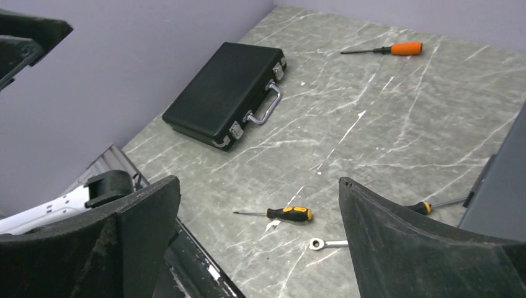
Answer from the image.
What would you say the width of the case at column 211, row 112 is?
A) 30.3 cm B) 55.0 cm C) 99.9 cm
A) 30.3 cm
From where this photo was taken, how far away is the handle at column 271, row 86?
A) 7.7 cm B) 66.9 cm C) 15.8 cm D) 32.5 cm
B) 66.9 cm
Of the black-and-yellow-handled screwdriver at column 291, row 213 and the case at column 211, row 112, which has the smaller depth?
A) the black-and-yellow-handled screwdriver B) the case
A) the black-and-yellow-handled screwdriver
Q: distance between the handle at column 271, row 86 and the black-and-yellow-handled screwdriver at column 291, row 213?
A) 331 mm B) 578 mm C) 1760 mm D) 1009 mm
A) 331 mm
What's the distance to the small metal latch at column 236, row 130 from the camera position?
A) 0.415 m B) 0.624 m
B) 0.624 m
